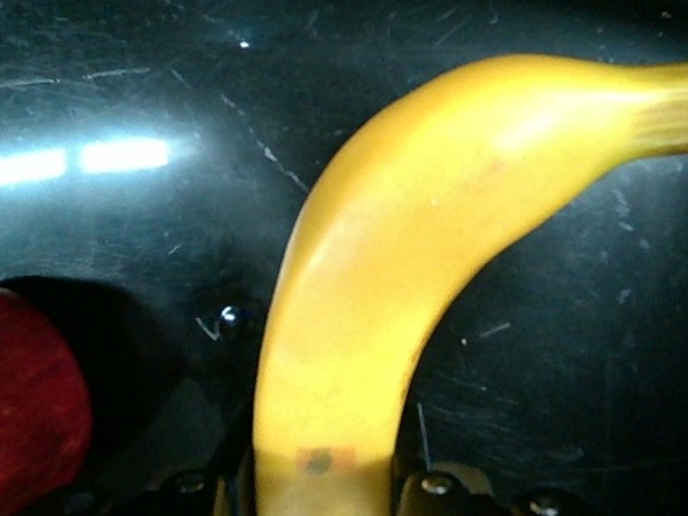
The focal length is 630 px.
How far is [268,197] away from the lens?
0.17m

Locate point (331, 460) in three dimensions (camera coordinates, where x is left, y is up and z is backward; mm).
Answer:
(2, -39, -124)

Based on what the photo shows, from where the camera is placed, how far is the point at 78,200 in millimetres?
173

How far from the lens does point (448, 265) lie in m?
0.12

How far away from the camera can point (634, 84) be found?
11.6cm

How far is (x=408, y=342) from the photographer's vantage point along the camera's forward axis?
0.12m

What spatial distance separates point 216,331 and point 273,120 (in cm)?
5.9

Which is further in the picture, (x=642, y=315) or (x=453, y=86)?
(x=642, y=315)

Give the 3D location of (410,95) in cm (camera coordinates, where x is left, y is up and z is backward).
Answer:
(-1.3, 3.3, -12.3)

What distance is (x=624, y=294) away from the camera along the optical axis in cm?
16.6

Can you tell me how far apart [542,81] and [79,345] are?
13.9 cm

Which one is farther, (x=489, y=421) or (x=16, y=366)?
(x=489, y=421)

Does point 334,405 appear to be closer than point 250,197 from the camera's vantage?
Yes

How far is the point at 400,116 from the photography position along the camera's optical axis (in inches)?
4.72

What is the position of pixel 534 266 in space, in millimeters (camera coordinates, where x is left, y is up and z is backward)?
(-51, -2, -167)

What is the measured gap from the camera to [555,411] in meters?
0.17

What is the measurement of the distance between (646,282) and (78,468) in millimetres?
147

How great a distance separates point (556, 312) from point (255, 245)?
8.4 cm

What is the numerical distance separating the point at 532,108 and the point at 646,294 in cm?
7.9

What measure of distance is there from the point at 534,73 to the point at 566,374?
0.291 ft

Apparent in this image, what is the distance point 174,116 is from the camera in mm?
169
